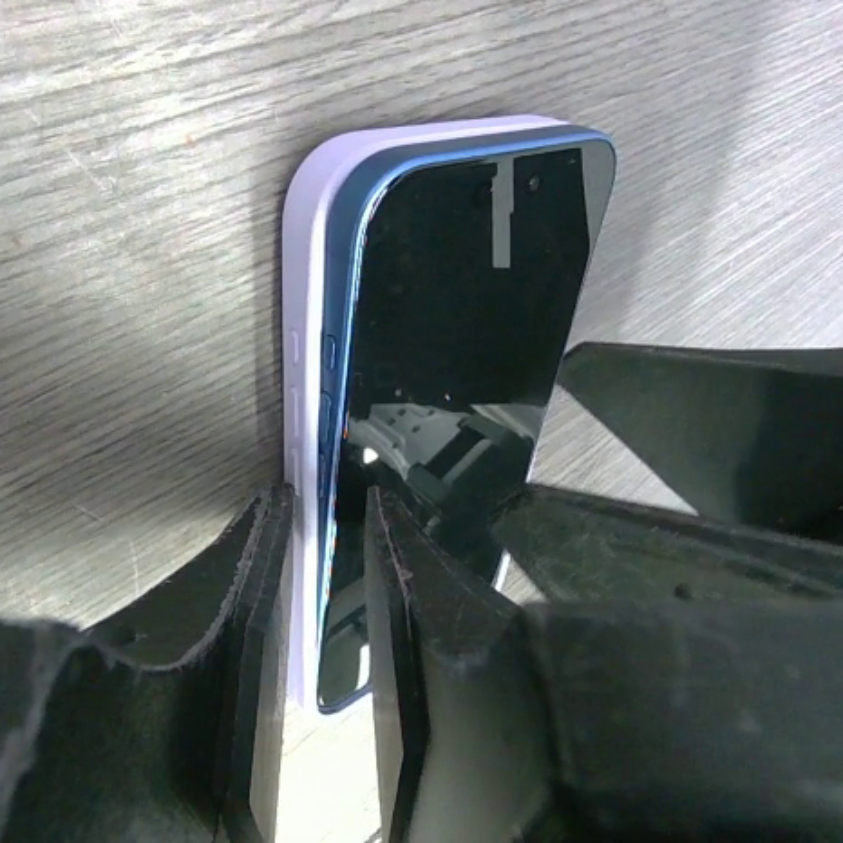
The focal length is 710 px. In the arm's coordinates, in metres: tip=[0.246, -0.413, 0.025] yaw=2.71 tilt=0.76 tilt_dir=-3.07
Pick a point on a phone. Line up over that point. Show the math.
Phone: pixel (438, 241)
Where the gripper would land: (326, 499)
Error right in the picture ≈ 0.016 m
Error up in the picture ≈ 0.055 m
Picture right, in the arm's axes = (cos(yaw), sin(yaw)) = (cos(2.71), sin(2.71)) = (-0.908, 0.418)
Picture up, in the arm's axes = (-sin(yaw), cos(yaw)) = (-0.418, -0.908)
Move = error right * picture right + error up * picture up = 0.016 * (-0.908, 0.418) + 0.055 * (-0.418, -0.908) = (-0.038, -0.043) m
Goal = tip + move = (0.246, -0.413) + (-0.038, -0.043) = (0.208, -0.456) m
Length of the move = sqrt((-0.038)^2 + (-0.043)^2) = 0.057 m
Already lined up (within 0.02 m)? 0.057 >= 0.02, so no
